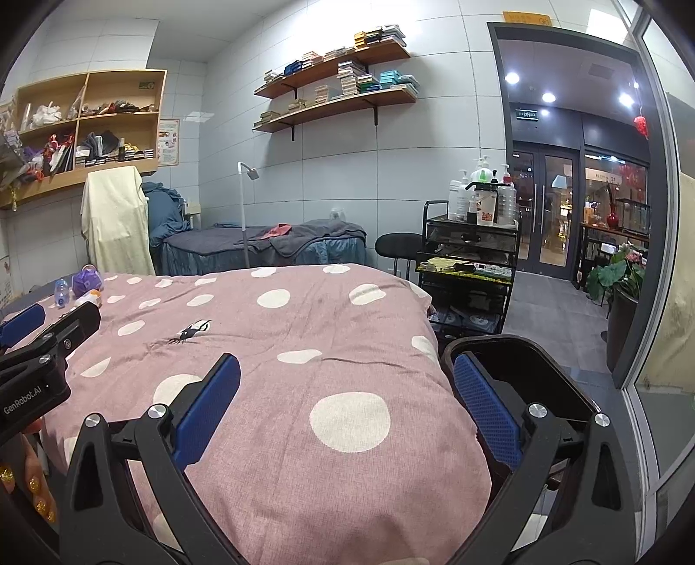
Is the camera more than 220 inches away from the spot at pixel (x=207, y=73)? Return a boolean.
False
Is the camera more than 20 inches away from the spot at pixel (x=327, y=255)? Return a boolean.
True
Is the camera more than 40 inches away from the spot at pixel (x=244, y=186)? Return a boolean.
True
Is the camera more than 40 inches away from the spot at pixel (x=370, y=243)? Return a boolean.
True
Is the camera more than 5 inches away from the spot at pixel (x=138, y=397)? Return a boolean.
True
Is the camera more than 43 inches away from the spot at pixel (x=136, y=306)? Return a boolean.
False
